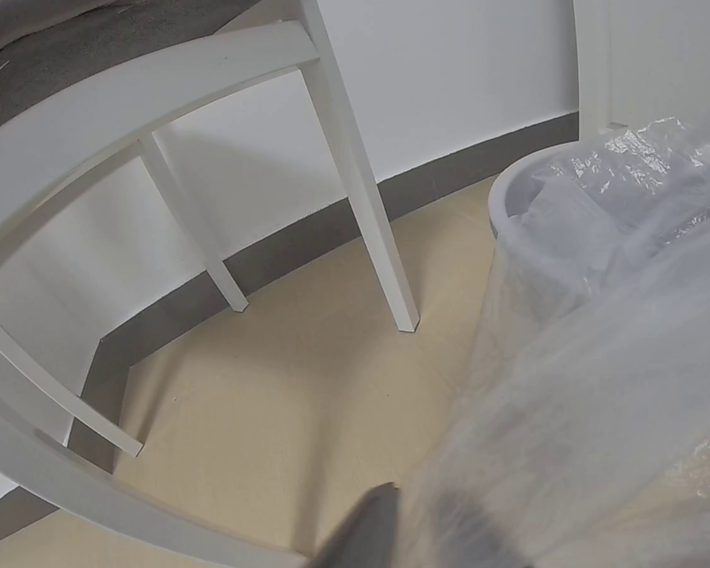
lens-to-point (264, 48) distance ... 0.216 m
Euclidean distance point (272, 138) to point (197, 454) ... 0.534 m
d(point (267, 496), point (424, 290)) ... 0.373 m
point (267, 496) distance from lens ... 0.344 m
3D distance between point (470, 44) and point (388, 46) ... 0.190 m
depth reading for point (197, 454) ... 0.429 m
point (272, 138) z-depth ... 0.586 m
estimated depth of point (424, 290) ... 0.526 m
